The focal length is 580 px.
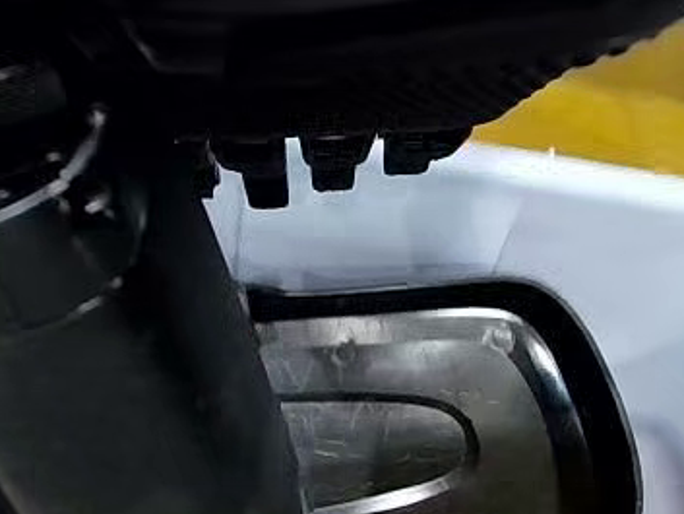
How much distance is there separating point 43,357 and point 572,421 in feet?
0.876

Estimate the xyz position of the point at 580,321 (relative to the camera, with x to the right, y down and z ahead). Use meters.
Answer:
(0.113, 0.032, 0.291)

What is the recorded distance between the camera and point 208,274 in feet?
0.212

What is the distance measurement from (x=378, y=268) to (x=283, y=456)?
0.784ft

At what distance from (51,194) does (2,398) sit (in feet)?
0.068

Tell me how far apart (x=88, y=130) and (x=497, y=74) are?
0.129ft

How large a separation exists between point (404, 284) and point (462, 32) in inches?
9.79

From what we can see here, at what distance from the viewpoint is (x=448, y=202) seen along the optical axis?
28.9 centimetres

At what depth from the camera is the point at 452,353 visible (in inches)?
11.34

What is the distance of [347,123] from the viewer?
0.069m

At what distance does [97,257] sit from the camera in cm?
5.3

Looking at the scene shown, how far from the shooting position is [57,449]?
0.184 ft

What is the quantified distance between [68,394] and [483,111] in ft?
0.175

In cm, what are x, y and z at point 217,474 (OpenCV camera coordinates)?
(-1.5, 2.6, 6.5)

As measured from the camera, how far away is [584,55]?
5.8 centimetres

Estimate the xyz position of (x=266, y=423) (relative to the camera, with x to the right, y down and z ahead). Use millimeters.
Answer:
(-9, 21, 70)

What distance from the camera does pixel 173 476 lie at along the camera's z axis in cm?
6.3

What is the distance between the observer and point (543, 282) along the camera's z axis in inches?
11.71
